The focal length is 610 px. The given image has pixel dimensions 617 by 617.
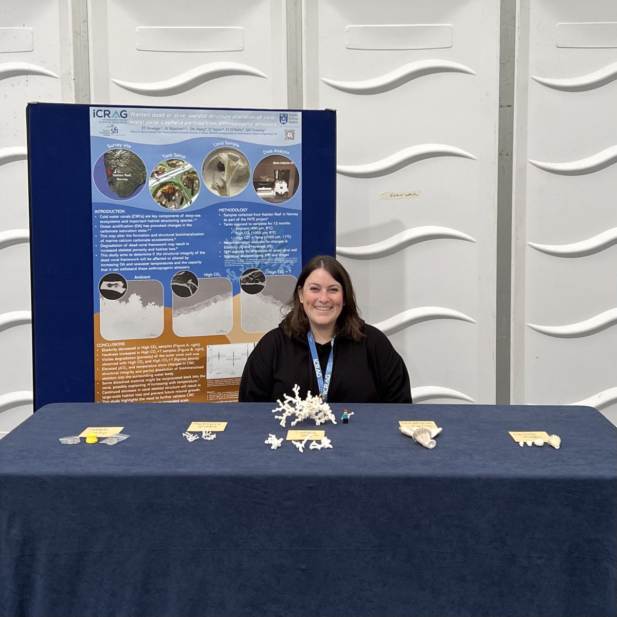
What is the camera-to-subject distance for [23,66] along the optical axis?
3.07 meters

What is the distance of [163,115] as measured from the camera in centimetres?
261

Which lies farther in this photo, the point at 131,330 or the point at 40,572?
the point at 131,330

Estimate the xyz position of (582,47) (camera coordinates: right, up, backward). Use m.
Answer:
(1.43, 1.37, -3.20)

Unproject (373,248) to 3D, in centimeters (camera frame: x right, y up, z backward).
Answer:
(35, 32, -327)

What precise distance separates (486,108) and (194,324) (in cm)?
189

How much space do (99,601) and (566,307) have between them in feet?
9.23

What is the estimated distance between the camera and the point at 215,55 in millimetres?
3121

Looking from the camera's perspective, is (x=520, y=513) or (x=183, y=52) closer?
(x=520, y=513)

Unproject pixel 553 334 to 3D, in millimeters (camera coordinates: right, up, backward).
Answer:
(1339, -142, -3350)

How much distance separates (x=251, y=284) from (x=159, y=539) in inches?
60.8

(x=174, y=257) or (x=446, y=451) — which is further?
(x=174, y=257)

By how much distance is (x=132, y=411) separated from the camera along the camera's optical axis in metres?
1.79

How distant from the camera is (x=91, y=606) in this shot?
135cm

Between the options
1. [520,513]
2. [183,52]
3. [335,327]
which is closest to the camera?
[520,513]

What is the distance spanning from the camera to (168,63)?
10.2 ft

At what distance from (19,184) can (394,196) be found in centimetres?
194

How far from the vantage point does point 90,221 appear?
101 inches

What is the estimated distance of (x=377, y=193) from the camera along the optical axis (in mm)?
3250

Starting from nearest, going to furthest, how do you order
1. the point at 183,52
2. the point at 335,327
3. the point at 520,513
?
1. the point at 520,513
2. the point at 335,327
3. the point at 183,52

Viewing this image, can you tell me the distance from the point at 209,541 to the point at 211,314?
148 centimetres

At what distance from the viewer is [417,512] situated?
1.33 m

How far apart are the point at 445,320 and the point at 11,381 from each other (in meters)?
2.33
